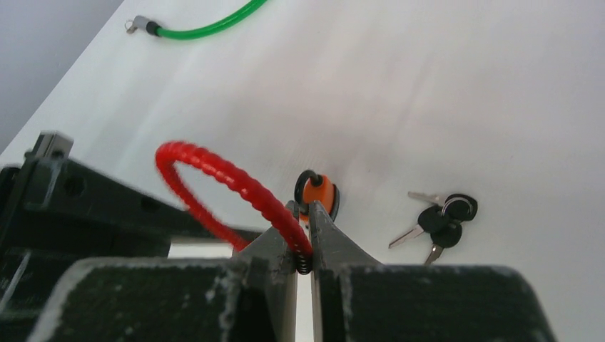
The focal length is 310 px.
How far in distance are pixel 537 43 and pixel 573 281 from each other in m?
0.213

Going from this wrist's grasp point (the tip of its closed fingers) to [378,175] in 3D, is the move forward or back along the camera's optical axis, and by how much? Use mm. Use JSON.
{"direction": "forward", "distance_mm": 135}

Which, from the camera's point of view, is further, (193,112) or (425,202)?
(193,112)

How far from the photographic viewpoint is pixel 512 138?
25.9 centimetres

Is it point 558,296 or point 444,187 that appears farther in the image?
point 444,187

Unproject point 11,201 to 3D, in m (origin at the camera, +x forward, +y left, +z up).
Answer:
(0.115, 0.111, -0.011)

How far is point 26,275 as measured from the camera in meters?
0.108

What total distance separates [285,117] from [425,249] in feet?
0.648

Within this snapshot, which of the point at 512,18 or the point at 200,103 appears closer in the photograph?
the point at 512,18

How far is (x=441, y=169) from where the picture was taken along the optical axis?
26.8cm

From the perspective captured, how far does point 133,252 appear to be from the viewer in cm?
15.0

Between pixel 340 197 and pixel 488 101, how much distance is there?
6.34 inches

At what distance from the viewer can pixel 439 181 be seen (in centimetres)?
26.5

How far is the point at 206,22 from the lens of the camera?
468 mm

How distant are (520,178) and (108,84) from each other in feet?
1.853

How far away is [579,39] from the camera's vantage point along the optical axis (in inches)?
10.80

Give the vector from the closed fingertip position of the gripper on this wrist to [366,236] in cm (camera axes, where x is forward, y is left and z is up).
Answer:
(11.8, -5.4, -3.8)

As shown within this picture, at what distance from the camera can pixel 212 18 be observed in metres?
0.466

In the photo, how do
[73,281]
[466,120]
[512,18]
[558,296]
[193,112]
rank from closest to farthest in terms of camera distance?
1. [73,281]
2. [558,296]
3. [466,120]
4. [512,18]
5. [193,112]

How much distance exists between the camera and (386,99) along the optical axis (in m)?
0.314

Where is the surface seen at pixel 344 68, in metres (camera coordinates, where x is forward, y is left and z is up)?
(0.347, -0.044, 0.117)

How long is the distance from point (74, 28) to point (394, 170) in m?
0.678

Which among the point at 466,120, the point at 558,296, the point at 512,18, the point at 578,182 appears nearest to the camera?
the point at 558,296

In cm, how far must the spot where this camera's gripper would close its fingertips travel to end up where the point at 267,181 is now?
17.6

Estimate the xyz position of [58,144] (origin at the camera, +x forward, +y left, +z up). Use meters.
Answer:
(0.135, 0.109, 0.012)

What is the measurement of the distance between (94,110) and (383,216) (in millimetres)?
465

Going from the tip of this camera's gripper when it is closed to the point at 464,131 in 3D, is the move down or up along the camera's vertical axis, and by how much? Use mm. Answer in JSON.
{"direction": "up", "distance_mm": 54}
